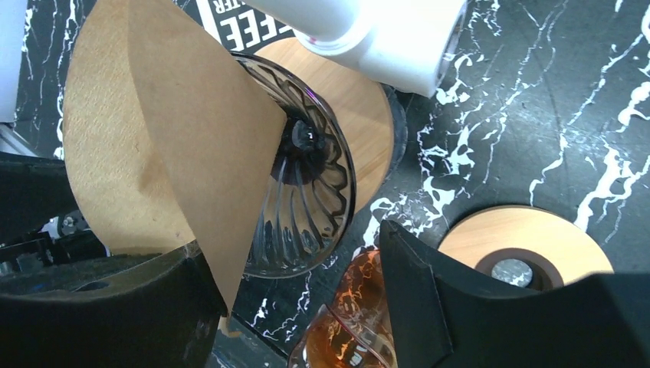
**How far is the point at (86, 253) away from the point at (37, 192)? In centimetres, please. Round it. Just the number.**
33

**Find the real distance, not the image one, between the point at (201, 196) and the point at (236, 166). In centimetres, please. Round it. Just the number.**
2

**What margin of depth does the point at (86, 253) have over the point at (37, 192)? In centimetres, please. Round it. Just the number.**
27

**Please report the distance between the lens and the point at (194, 179). In centimetres, please. Round it. Just the number.**
10

**In this picture, how far from the camera is the point at (240, 237)? In centimetres, please. Round it. Just the number.**
12

**Measured from the camera, is the point at (201, 196) farther than the point at (269, 312)?**
no

**does the point at (236, 166) sit further than 19 centimeters away from the lens**
no

